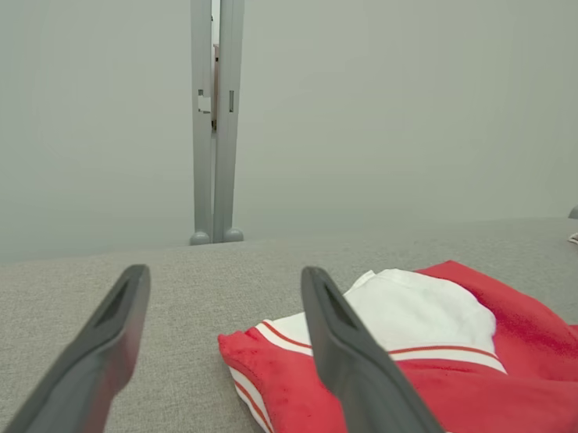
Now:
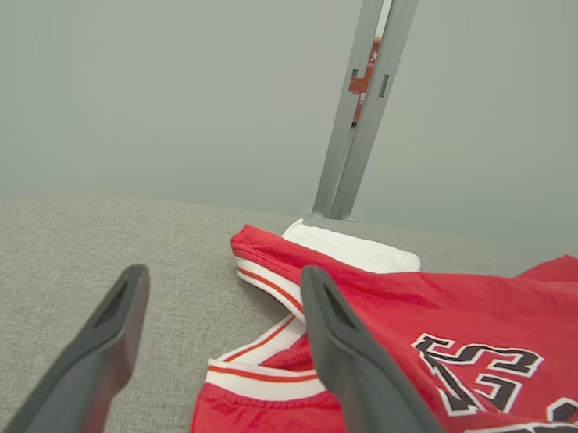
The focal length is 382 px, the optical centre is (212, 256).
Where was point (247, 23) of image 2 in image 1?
[80, 58]
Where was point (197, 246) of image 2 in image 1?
[43, 315]
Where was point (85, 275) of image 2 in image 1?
out of view
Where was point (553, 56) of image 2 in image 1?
[373, 52]
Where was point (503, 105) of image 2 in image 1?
[341, 102]
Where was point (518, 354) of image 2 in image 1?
hidden
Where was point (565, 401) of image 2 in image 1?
hidden
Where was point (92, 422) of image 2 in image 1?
on the gripper
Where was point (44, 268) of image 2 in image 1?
out of view
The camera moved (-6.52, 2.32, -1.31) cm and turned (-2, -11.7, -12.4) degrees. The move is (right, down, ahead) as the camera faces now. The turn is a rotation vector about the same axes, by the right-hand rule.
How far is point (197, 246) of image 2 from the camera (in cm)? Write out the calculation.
In image 1: (43, 315)
Lens distortion: small
With the camera's turn undone = (43, 315) rotated by (2, 11.7, 12.4) degrees = (123, 271)
Disparity in x = 123 - 197 = -74 px
Pixels from centre = 123 - 212 = -89 px
Depth = (focal length * move right - pixels from centre * move ahead) / disparity = (382 * (-6.52) - (-89) * (-1.31)) / (-74) = (-2490.64 - 116.59) / (-74) = -2607.23 / (-74) = 35.2 cm
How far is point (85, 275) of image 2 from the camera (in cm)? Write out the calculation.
In image 1: out of view, so can't triangulate
Depth by eye ~ 30.0 cm
